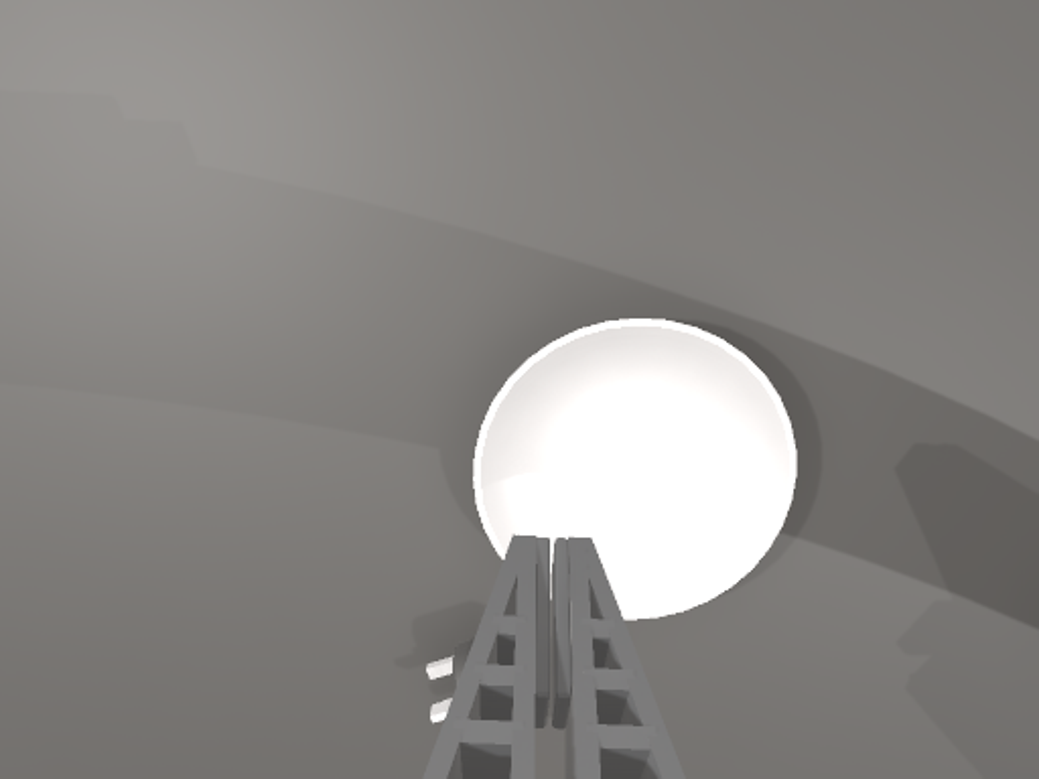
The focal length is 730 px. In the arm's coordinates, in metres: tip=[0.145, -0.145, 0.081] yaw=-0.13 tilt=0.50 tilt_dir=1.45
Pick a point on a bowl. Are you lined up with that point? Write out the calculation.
Bowl: at (640, 459)
Where the gripper would land: (539, 352)
Gap right in the image ≈ 0.048 m
Gap up in the image ≈ -0.053 m
Image right, in the arm's axes = (cos(yaw), sin(yaw)) = (cos(-0.13), sin(-0.13)) = (0.992, -0.130)
Image up, in the arm's axes = (-sin(yaw), cos(yaw)) = (0.130, 0.992)
Move = gap right × image right + gap up × image up = 0.048 × (0.992, -0.130) + (-0.053) × (0.130, 0.992) = (0.041, -0.059) m
New position = tip + move = (0.145, -0.145) + (0.041, -0.059) = (0.186, -0.204) m
Length of the move = √(0.041² + (-0.059)²) = 0.072 m
Lined up (within 0.02 m)? 0.072 ≥ 0.02, so no
